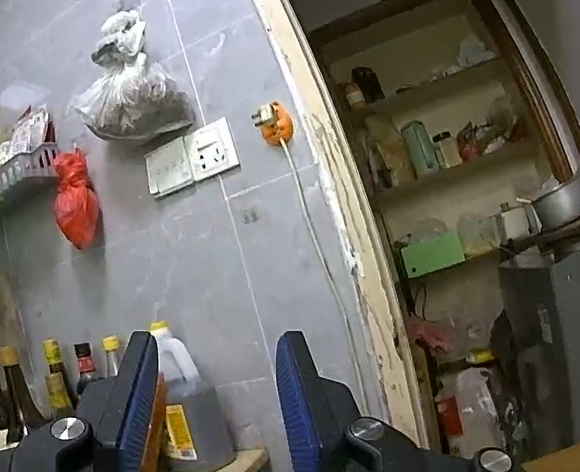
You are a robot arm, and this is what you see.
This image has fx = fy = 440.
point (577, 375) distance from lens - 0.84m
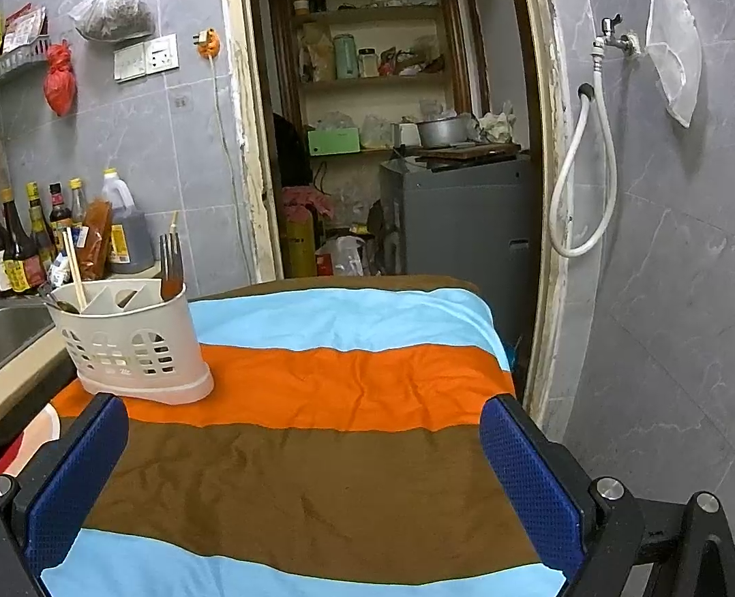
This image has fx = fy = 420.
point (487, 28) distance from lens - 1.54m
